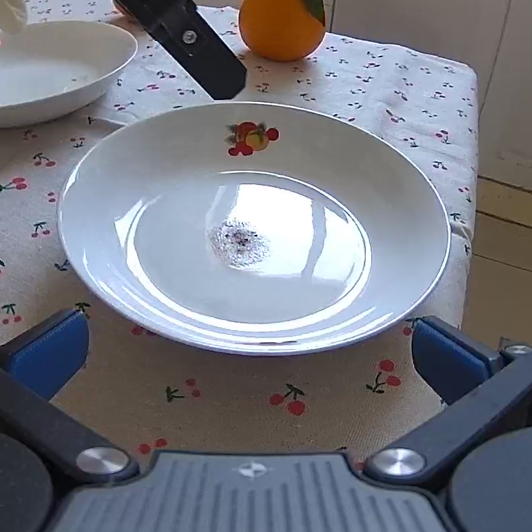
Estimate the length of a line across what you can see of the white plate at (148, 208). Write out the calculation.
Actual span ≈ 17.1 cm
Opposite edges: (57, 212), (453, 245)
Span in pixels = √((453 − 57)² + (245 − 212)²) = 397 px
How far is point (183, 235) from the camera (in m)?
0.242
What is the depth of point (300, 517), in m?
0.045
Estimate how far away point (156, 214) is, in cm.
25.6
